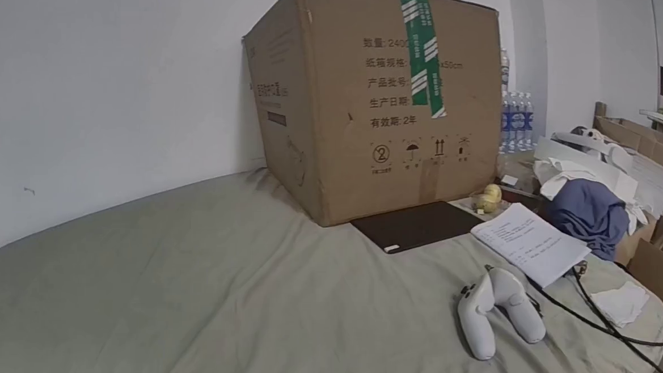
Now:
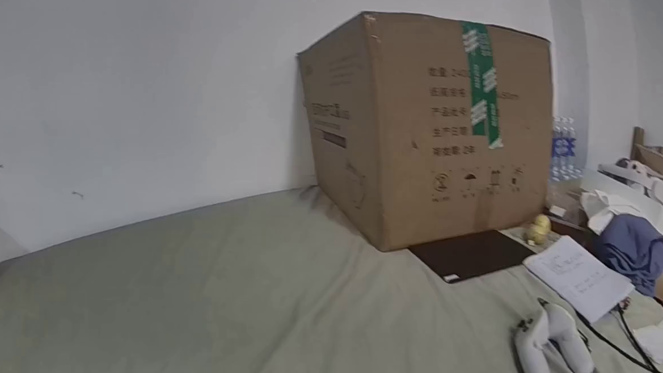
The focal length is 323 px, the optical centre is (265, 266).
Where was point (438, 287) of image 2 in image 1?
[378, 257]
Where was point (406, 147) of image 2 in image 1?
[341, 119]
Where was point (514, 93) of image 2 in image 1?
[458, 62]
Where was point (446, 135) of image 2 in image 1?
[384, 106]
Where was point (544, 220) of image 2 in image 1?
[494, 189]
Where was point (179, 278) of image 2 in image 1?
[122, 264]
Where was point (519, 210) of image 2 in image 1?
[467, 180]
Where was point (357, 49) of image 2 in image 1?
[288, 25]
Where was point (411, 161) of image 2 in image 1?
[347, 134]
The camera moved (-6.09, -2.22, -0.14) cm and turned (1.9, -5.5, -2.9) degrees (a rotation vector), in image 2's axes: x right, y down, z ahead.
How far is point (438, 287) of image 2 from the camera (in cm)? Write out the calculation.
Match in image 1: (378, 257)
Lens distortion: too large to triangulate
Estimated depth ≈ 52.9 cm
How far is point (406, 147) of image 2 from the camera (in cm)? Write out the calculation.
Match in image 1: (341, 119)
Lens distortion: too large to triangulate
Estimated depth ≈ 56.9 cm
